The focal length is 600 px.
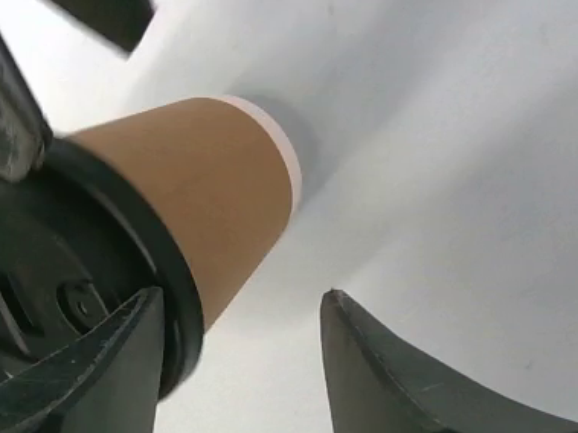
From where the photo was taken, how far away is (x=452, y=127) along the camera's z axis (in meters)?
0.21

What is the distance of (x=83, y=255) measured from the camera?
0.442ft

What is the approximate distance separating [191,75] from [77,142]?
11.6cm

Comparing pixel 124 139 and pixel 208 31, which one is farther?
pixel 208 31

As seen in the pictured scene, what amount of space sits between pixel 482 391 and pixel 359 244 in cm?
14.6

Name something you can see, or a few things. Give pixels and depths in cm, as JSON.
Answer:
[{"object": "round black plastic lid", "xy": [49, 275], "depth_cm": 14.0}]

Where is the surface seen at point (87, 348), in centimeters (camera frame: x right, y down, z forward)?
(-3.5, 2.3, 10.0)

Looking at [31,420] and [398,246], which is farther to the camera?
[398,246]

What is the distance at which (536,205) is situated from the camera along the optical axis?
20.5 centimetres

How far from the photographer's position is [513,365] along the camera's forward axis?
21.1 centimetres

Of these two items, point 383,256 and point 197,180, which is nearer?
point 197,180

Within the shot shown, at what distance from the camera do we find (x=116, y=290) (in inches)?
5.41

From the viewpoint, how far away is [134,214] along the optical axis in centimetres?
14.0

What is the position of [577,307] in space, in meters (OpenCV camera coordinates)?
(0.095, 0.030, 0.202)

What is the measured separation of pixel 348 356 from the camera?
0.363 feet

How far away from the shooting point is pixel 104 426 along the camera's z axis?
0.09 metres

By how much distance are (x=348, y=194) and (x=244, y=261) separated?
6.6 cm

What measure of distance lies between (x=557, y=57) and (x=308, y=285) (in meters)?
0.12
